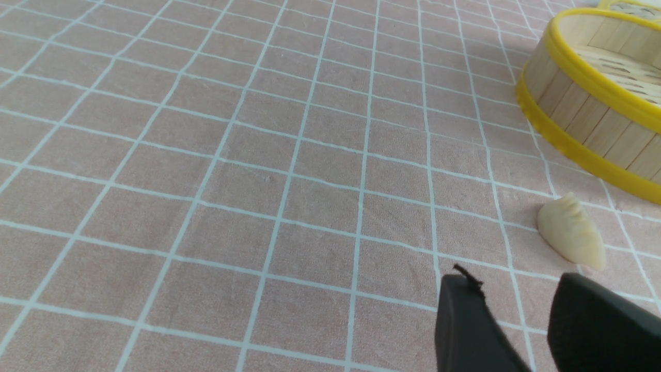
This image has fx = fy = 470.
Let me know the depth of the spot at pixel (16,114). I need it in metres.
0.284 m
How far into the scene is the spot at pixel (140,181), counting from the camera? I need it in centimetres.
26.9 cm
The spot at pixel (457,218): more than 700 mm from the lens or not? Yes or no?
no
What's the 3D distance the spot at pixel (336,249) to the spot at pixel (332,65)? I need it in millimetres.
213 mm
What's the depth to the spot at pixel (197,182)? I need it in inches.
11.0 in
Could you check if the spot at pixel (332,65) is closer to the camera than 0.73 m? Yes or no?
yes
